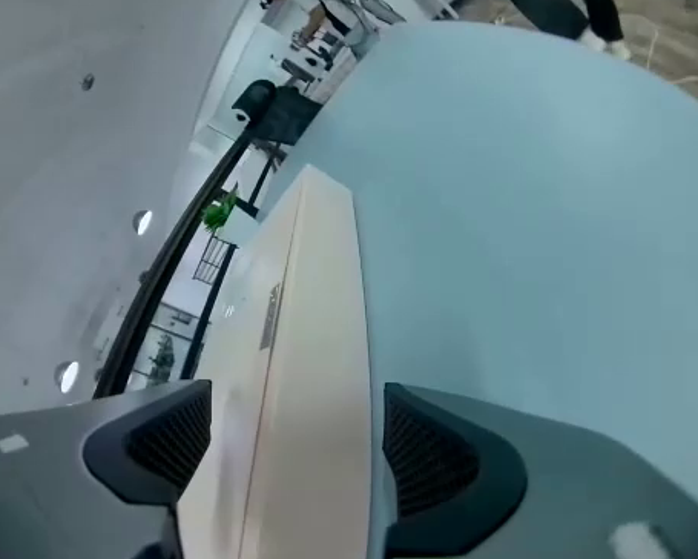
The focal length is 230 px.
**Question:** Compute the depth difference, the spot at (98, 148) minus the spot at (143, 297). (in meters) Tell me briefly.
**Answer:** In this image, the spot at (98, 148) is behind the spot at (143, 297) by roughly 1.6 m.

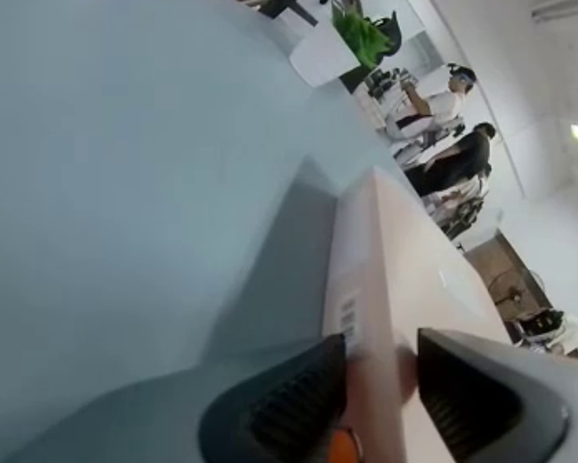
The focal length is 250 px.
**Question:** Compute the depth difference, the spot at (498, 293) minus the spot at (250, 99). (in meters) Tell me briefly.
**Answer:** In this image, the spot at (498, 293) is behind the spot at (250, 99) by roughly 2.3 m.

